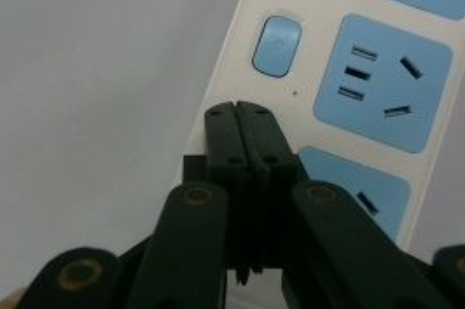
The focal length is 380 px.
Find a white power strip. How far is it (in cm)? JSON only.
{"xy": [359, 30], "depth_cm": 11.3}
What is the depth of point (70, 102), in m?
0.143
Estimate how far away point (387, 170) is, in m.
0.109
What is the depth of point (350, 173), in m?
0.110
